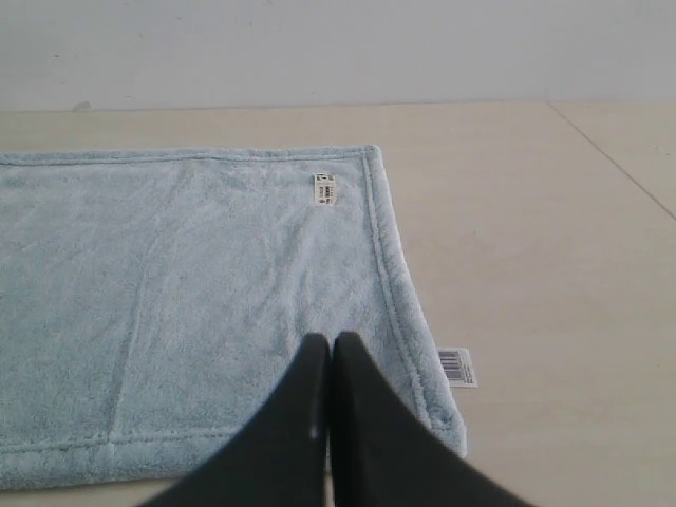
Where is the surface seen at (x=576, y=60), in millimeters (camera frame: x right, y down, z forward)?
(297, -212, 651)

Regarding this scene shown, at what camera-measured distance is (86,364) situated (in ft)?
1.047

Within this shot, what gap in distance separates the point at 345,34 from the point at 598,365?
17.62 inches

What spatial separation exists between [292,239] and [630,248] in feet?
0.910

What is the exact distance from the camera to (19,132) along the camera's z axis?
1.927 ft

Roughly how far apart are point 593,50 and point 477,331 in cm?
46.3

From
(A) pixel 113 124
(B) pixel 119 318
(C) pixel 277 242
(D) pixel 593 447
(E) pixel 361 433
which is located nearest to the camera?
(E) pixel 361 433

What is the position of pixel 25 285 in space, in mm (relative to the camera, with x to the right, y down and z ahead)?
(-222, 39, 376)

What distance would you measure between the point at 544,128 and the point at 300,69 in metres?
0.299

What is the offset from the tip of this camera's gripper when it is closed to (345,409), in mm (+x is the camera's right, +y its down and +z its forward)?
(2, -1, -29)

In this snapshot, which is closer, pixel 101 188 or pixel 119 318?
pixel 119 318

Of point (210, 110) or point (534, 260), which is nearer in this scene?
point (534, 260)

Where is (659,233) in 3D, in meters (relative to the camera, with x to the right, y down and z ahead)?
(0.276, 0.002, 0.450)

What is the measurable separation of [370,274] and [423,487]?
33.0 cm

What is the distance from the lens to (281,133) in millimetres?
596

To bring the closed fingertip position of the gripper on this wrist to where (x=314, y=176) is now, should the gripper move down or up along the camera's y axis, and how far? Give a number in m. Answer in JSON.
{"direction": "up", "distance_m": 0.086}

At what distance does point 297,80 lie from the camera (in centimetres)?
64.4

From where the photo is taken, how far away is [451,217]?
1.524 feet

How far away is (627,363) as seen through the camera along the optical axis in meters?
0.334

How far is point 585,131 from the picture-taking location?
0.611m

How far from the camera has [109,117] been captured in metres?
0.625

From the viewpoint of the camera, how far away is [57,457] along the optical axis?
0.270m

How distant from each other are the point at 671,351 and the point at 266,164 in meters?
0.373

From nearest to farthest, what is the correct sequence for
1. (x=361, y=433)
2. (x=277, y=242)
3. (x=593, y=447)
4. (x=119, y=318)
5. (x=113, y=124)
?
1. (x=361, y=433)
2. (x=593, y=447)
3. (x=119, y=318)
4. (x=277, y=242)
5. (x=113, y=124)

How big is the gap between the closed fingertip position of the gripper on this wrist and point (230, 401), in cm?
20.0

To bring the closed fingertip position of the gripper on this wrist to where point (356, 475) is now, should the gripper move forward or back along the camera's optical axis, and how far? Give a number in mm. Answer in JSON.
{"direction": "back", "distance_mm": 50}
